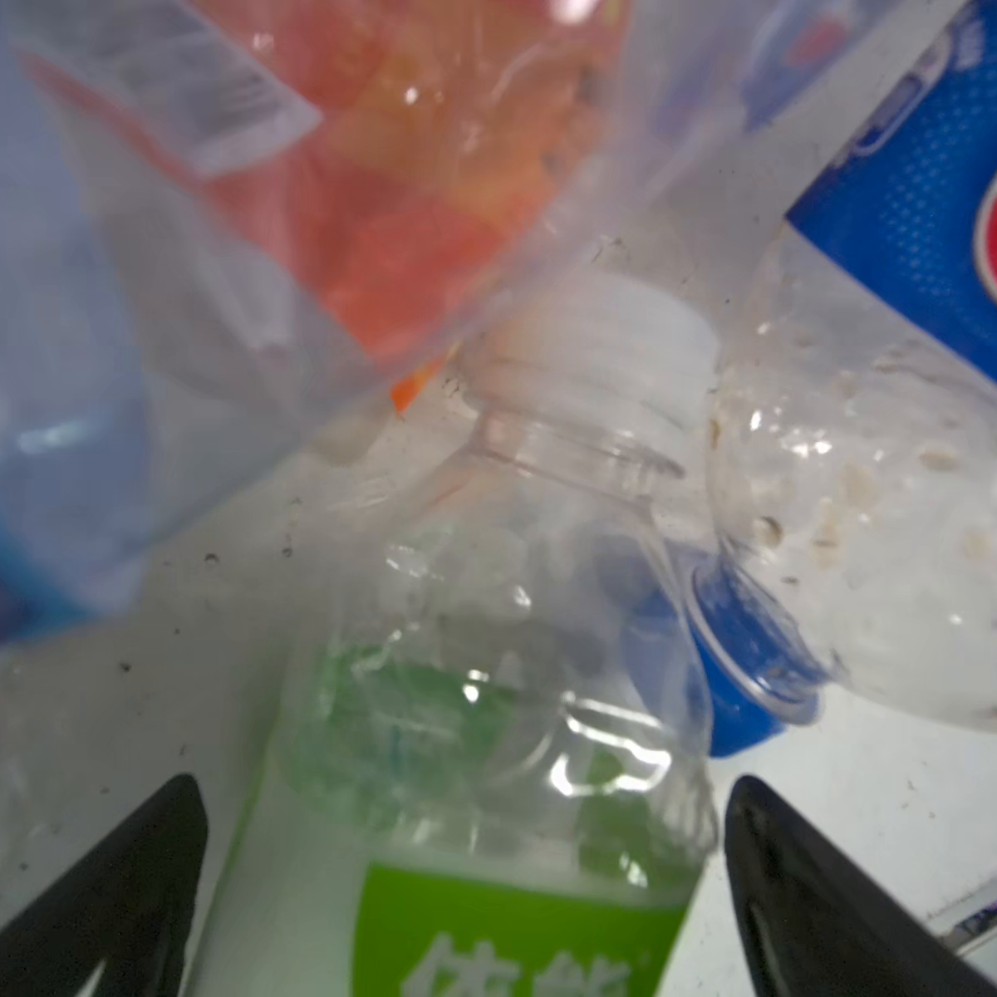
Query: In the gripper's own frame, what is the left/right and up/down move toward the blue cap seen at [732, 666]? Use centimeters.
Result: It's 4.3 centimeters to the right and 2.3 centimeters up in the gripper's frame.
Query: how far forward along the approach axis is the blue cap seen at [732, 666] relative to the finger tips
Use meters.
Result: Something like 0.007 meters.
